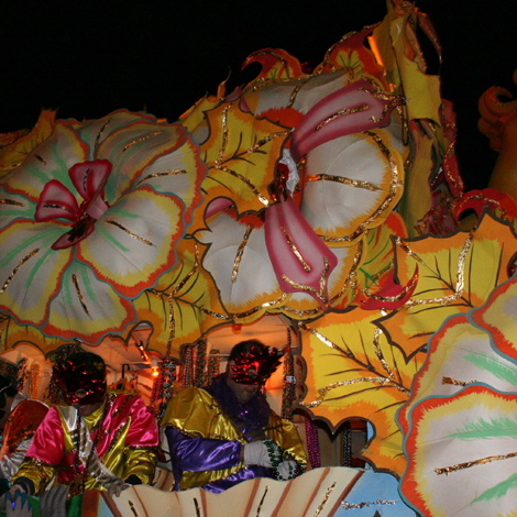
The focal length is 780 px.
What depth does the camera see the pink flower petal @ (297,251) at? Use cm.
around 363.2 centimetres
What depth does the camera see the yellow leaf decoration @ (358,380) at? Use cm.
around 335.8 centimetres
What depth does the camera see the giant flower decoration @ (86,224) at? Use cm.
around 396.6 centimetres
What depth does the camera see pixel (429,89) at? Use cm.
around 368.6 centimetres
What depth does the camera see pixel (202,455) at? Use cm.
around 417.0 centimetres
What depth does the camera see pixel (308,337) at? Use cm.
around 342.2 centimetres
